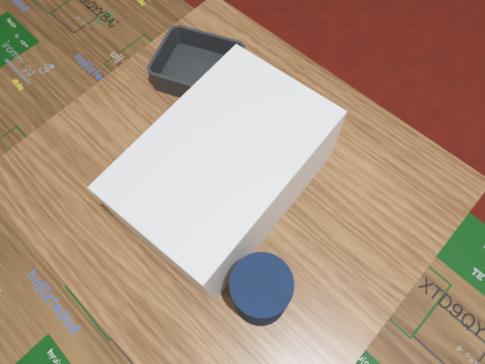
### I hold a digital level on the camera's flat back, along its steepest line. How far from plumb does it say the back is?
66 degrees

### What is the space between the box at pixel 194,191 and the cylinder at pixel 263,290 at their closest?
0.8 cm

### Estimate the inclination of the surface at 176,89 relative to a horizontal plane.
90 degrees

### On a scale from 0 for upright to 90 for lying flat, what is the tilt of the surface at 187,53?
90 degrees

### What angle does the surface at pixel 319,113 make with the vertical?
90 degrees

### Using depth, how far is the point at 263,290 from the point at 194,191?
10.6 cm

